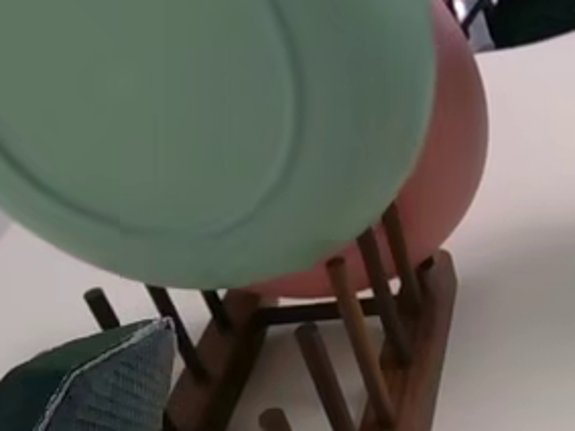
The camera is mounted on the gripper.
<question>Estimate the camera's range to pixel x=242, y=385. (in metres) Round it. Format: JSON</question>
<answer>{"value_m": 0.38}</answer>
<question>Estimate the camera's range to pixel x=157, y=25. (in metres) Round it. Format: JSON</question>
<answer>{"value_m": 0.24}</answer>
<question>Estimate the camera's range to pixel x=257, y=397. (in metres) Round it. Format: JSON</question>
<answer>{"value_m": 0.37}</answer>
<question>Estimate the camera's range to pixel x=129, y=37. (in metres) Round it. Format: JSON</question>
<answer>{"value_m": 0.24}</answer>
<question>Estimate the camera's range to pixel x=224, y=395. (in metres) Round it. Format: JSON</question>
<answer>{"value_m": 0.37}</answer>
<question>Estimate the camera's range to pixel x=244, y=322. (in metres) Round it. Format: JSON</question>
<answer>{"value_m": 0.40}</answer>
